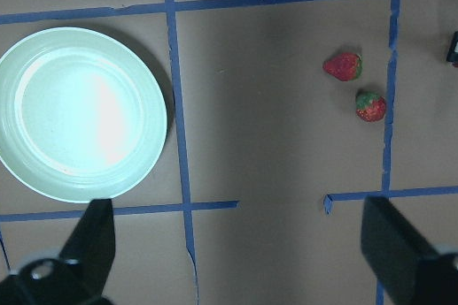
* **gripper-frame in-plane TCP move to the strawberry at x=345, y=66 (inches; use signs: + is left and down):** -4.9, -1.0
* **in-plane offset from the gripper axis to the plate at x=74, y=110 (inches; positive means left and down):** +6.5, +1.1
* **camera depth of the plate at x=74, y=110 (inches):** 18.2
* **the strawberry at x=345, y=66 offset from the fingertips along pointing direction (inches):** 11.2
